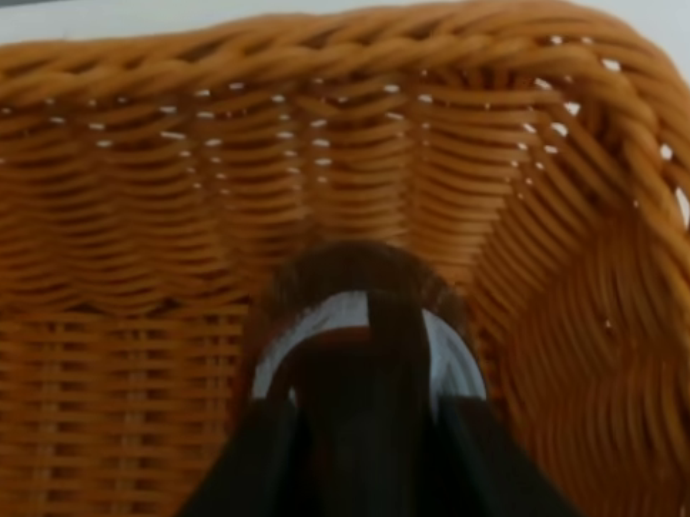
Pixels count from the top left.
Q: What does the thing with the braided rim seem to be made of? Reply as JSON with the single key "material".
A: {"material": "wicker"}
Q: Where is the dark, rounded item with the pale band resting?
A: It is in the basket.
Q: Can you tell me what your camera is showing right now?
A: A dim close view into an orange-brown woven basket holding a dark, rounded, bottle-like object with a pale band, with dark gripper fingers at the bottom edge.
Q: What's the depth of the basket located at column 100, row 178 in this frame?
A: 187 mm
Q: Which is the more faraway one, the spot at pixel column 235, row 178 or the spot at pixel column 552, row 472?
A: The spot at pixel column 235, row 178
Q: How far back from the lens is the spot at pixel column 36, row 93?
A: 165 mm
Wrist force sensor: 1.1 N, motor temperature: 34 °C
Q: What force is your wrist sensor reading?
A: 1.1 N
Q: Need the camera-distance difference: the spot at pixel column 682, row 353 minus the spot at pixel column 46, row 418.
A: -87 mm
